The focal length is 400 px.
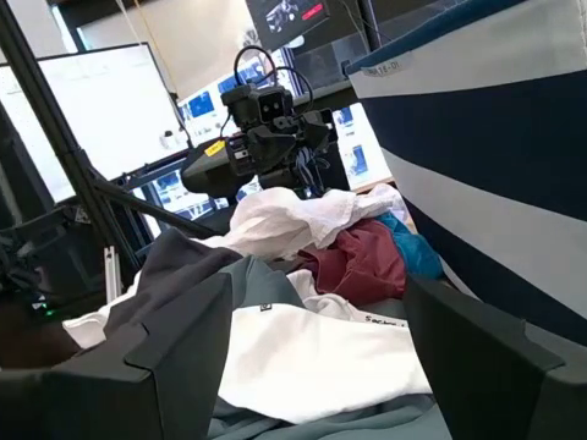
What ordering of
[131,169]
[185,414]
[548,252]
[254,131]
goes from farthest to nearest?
1. [131,169]
2. [254,131]
3. [548,252]
4. [185,414]

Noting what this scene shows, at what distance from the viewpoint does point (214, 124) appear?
359.9cm

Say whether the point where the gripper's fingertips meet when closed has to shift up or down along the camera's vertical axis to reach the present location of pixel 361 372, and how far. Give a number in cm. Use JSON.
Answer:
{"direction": "down", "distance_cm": 7.8}

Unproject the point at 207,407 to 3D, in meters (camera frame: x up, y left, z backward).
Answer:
(-0.040, 0.018, -0.083)

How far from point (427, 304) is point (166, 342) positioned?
0.059m

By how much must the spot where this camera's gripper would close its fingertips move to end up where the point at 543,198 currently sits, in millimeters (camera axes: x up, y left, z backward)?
(29, -112, -81)

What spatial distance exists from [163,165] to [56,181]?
868 mm

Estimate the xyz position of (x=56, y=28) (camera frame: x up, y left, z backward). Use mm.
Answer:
(1631, 2019, -3301)

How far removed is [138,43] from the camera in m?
3.223

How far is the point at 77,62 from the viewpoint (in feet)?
9.371

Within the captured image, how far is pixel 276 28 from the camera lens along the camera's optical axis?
4.695 ft

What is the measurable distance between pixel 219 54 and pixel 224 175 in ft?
8.874

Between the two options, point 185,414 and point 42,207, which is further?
point 42,207

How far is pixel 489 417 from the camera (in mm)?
71

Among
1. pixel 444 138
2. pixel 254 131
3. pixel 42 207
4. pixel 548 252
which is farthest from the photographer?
pixel 42 207

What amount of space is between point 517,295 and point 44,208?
3073 mm

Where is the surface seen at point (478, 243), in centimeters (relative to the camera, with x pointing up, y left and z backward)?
(-1.8, -13.8, -29.8)

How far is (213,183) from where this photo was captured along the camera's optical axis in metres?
1.144

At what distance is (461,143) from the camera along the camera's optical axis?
0.797ft

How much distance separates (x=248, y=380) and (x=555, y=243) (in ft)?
0.613

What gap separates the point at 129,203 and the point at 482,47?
70.2cm

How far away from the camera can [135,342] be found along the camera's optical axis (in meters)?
0.065

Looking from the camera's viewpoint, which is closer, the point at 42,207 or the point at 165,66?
the point at 42,207

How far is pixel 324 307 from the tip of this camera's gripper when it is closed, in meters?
0.221

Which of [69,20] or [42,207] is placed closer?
[42,207]

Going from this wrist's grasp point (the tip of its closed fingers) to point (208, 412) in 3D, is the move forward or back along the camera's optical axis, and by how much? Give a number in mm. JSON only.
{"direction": "back", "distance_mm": 25}

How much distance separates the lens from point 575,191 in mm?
168
